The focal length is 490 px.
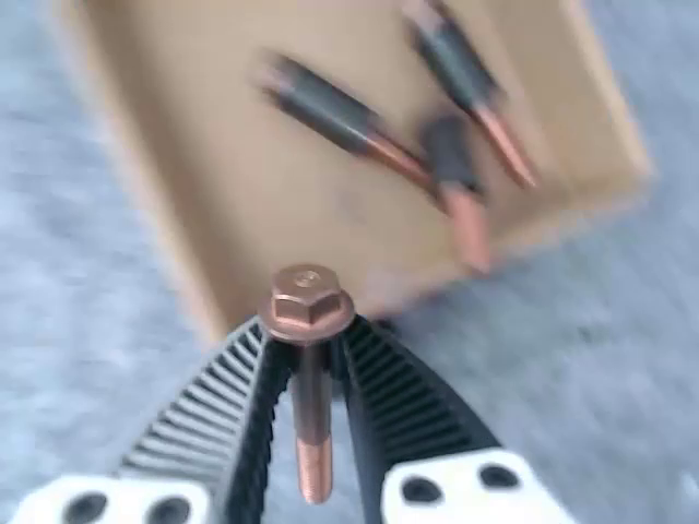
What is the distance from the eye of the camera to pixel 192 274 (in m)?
0.14

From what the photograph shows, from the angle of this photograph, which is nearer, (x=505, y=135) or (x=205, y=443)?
(x=205, y=443)

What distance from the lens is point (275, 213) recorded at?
182 mm

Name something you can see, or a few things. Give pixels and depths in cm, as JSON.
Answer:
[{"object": "copper bolt", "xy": [309, 378], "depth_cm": 11.3}, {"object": "cardboard box", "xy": [197, 186], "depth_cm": 17.8}]

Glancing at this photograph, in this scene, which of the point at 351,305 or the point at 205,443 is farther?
the point at 351,305

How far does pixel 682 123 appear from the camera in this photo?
19.0 cm

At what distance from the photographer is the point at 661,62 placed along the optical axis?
0.19 m

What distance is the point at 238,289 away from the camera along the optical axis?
177 millimetres

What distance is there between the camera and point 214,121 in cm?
18.1

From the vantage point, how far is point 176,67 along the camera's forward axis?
0.590 ft

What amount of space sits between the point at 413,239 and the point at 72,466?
147 millimetres

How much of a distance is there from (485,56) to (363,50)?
46mm

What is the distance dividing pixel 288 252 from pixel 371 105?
0.06 meters

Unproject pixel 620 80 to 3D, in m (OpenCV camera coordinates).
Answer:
(0.104, -0.070, 0.188)

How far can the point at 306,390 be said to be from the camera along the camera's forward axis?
0.12m

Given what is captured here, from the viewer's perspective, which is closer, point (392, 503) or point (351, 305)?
point (392, 503)

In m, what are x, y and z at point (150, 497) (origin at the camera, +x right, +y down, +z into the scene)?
(-0.028, 0.033, 0.069)

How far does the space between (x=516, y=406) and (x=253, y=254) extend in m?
0.11
